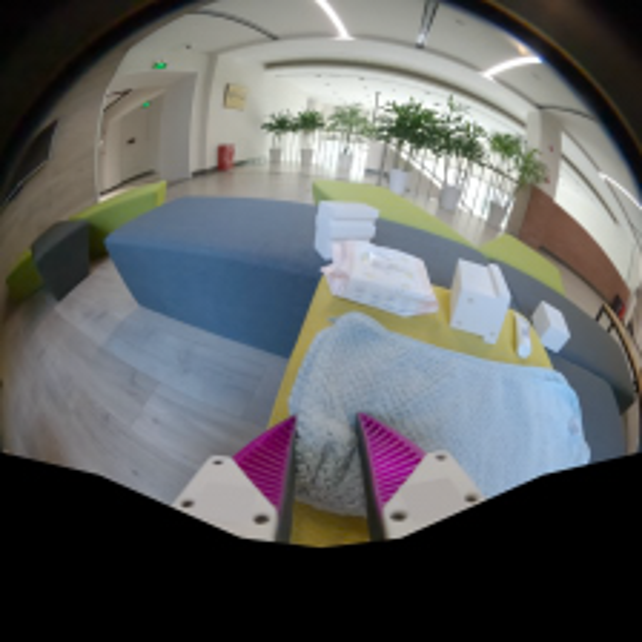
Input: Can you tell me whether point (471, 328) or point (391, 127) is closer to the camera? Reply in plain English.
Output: Checking point (471, 328) against point (391, 127), the one with less depth is point (471, 328).
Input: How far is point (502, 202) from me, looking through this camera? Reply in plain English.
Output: The camera's distance to point (502, 202) comes out to 10.8 ft.
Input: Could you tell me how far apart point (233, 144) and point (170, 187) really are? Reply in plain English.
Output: The actual distance between point (233, 144) and point (170, 187) is close to 6.0 ft.
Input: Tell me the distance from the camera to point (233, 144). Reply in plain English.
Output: The z-distance from the camera to point (233, 144) is 13.4 ft.
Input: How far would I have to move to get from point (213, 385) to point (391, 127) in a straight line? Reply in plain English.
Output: The distance of point (213, 385) from point (391, 127) is about 13.5 ft.
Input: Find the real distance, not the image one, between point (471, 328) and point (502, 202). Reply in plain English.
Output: Going straight from point (471, 328) to point (502, 202) covers 16.0 ft.
